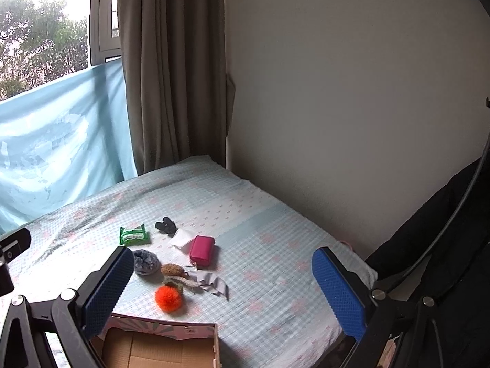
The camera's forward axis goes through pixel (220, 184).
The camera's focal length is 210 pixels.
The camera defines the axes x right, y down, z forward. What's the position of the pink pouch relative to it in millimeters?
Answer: (-59, 176, 644)
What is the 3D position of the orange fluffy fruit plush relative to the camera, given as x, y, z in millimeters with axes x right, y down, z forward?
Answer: (-137, 282, 482)
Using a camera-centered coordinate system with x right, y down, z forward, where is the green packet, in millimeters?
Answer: (-317, 168, 671)
